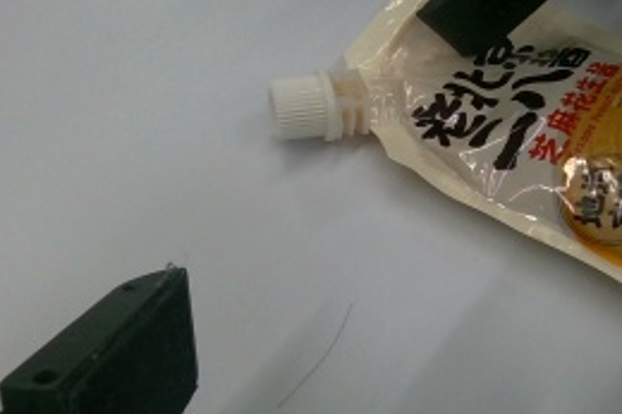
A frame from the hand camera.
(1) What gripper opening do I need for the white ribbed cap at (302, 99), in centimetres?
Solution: 1.8 centimetres
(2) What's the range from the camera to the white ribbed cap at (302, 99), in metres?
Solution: 0.149 metres
